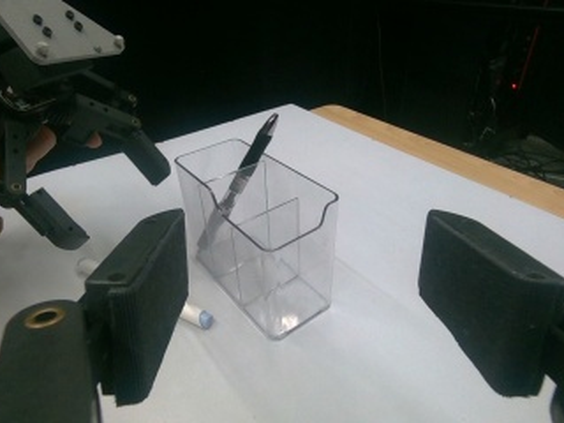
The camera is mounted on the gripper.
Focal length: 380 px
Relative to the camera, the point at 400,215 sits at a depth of 16 inches.
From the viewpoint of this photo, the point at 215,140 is 23 inches away.
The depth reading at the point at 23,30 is 8 inches.
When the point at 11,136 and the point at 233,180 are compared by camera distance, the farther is the point at 233,180.
